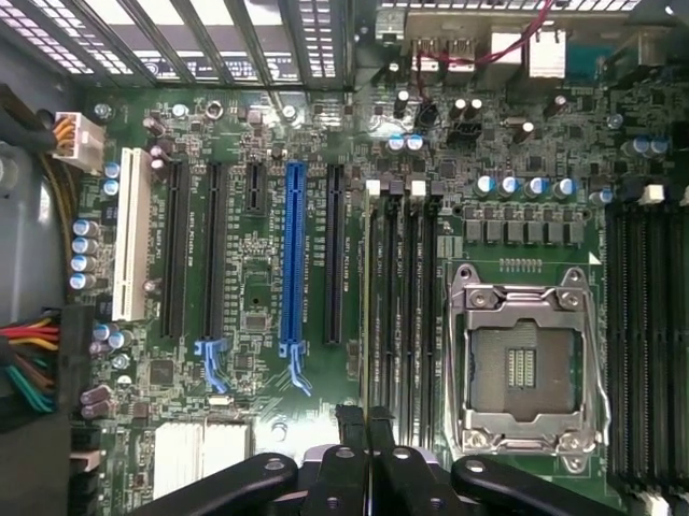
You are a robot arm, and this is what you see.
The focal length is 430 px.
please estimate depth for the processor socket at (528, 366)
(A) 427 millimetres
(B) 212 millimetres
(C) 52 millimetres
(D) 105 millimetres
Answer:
B
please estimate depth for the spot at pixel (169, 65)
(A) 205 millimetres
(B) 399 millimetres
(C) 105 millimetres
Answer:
A
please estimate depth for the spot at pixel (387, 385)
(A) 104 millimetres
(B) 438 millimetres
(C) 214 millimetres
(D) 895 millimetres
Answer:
C
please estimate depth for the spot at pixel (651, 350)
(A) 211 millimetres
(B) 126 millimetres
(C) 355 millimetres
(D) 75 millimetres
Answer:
A
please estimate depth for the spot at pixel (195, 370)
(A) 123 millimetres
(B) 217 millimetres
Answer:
B
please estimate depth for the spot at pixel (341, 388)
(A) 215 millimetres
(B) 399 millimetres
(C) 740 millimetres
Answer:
A
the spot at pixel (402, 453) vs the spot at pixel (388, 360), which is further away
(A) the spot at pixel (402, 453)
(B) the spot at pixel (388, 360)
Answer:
B
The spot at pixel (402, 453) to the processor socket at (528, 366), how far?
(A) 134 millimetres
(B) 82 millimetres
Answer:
A
